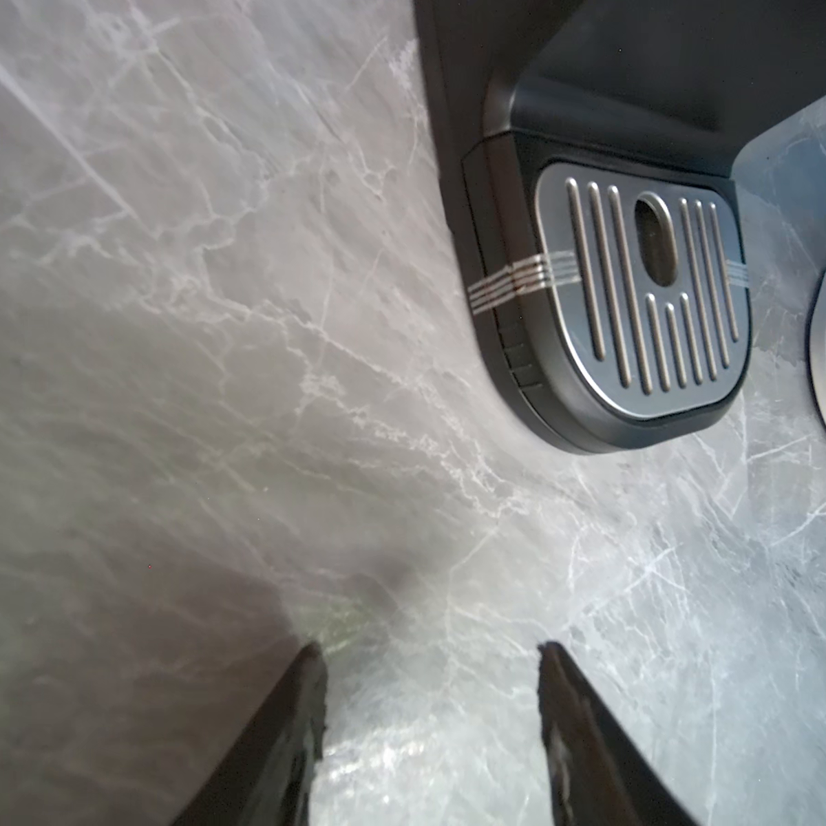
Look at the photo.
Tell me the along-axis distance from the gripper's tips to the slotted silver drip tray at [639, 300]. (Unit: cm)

That'd be 7.5 centimeters.

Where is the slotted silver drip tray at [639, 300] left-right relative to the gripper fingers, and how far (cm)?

It comes to 6.1 centimeters right.

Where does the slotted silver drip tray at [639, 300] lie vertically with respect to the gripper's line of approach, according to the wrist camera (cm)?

Go 5.2 centimeters up.

